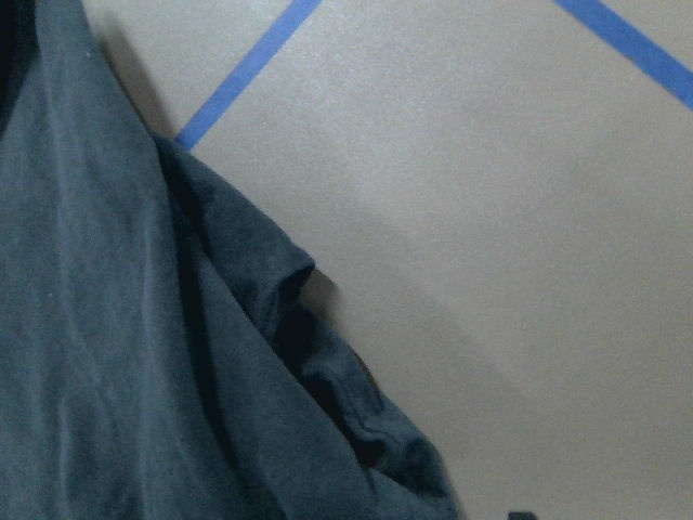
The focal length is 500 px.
1. Which sits in front relative to the camera, the spot at pixel (474,35) or the spot at pixel (141,89)?
A: the spot at pixel (474,35)
B: the spot at pixel (141,89)
A
2. Could you estimate how far the spot at pixel (275,385) is from the camera?
A: 34.4 cm
B: 16.4 cm
B
3. How far off is the spot at pixel (460,159) from whoever took this picture?
A: 88.2 cm
B: 190.4 cm
C: 40.9 cm
D: 18.9 cm
D
4. Checking: how far is the spot at pixel (297,353) from my camera right now?
A: 80.4 cm
B: 38.5 cm
C: 18.4 cm
C
5. How do the spot at pixel (60,332) and the spot at pixel (146,276) compare, which is closer to the camera?
A: the spot at pixel (60,332)
B: the spot at pixel (146,276)
B
